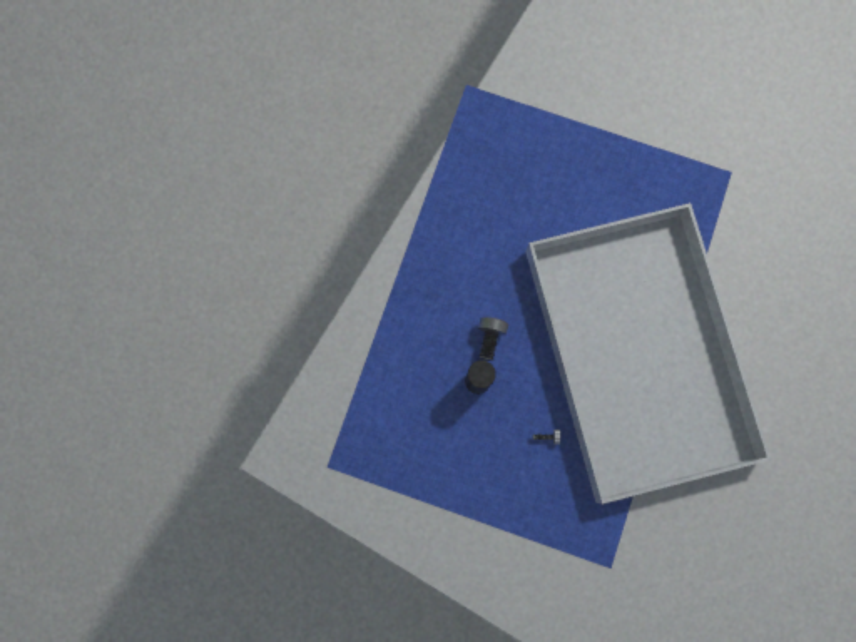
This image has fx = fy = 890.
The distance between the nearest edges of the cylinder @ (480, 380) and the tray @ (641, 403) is 71 mm.
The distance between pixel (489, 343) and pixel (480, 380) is 62 mm.
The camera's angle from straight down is 10°.
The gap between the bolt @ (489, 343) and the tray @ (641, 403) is 40 mm.
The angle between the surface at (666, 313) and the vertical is 90°.
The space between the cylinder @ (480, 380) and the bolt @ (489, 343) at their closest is 8 mm.
